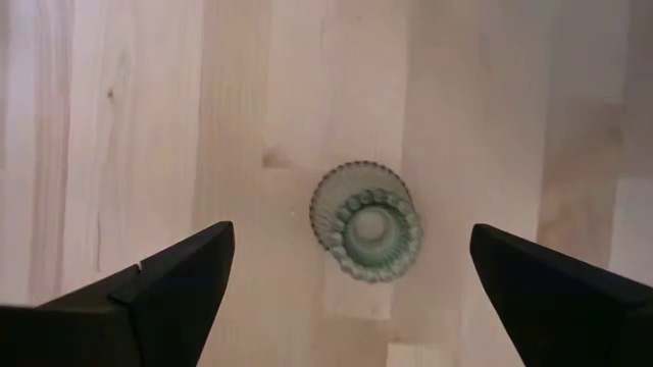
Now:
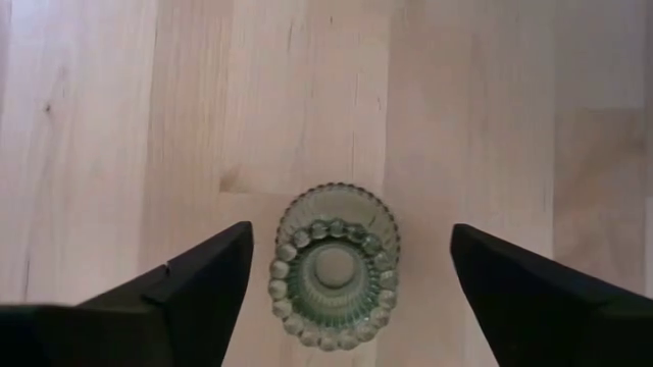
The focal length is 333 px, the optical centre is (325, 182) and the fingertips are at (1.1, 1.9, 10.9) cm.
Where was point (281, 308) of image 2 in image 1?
[339, 251]
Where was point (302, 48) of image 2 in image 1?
[332, 43]
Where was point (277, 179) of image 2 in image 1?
[310, 157]
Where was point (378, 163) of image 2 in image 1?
[396, 145]
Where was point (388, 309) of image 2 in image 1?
[412, 259]
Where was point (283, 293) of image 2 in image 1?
[340, 241]
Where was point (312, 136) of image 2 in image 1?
[339, 120]
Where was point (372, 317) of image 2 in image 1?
[403, 261]
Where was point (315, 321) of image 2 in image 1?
[357, 265]
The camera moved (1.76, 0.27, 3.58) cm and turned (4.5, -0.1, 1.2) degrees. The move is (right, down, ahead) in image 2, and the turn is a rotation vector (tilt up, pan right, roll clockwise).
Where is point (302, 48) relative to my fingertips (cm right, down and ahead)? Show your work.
Match in image 1: (332, 43)
Lens distortion: small
Without the rotation = (332, 43) rotated by (-4.5, 0.1, -1.2) degrees = (330, 73)
Parallax in x = 330 - 302 = 28 px
Pixels from centre = 330 - 325 = 5 px
Depth = (focal length · move right - pixels from centre · move ahead) / parallax = (333 · 1.76 - 5 · 3.58) / 28 = (586.08 - 17.9) / 28 = 568.18 / 28 = 20.3 cm
Right of the camera = (x - centre x) · depth / focal length = (302 - 325) · 20.3 / 333 = -1.4 cm
Down from the camera = (y - centre y) · depth / focal length = (48 - 182) · 20.3 / 333 = -8.2 cm
From the fingertips = (right, down, depth) - fingertips = (-1.4, -8.2, 20.3) - (1.1, 1.9, 10.9) = (-2.5, -10.1, 9.4) cm
Between the fingers? no
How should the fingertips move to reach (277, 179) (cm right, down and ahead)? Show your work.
Match in image 1: (310, 157)
Lens distortion: small
Without the rotation = (310, 157) rotated by (-4.5, 0.1, -1.2) degrees = (310, 184)
Parallax in x = 310 - 277 = 33 px
Pixels from centre = 310 - 325 = -15 px
Depth = (focal length · move right - pixels from centre · move ahead) / parallax = (333 · 1.76 - (-15) · 3.58) / 33 = (586.08 - (-53.7)) / 33 = 639.78 / 33 = 19.4 cm
Right of the camera = (x - centre x) · depth / focal length = (277 - 325) · 19.4 / 333 = -2.8 cm
Down from the camera = (y - centre y) · depth / focal length = (179 - 182) · 19.4 / 333 = -0.2 cm
From the fingertips = (right, down, depth) - fingertips = (-2.8, -0.2, 19.4) - (1.1, 1.9, 10.9) = (-3.9, -2.1, 8.5) cm
Between the fingers? no
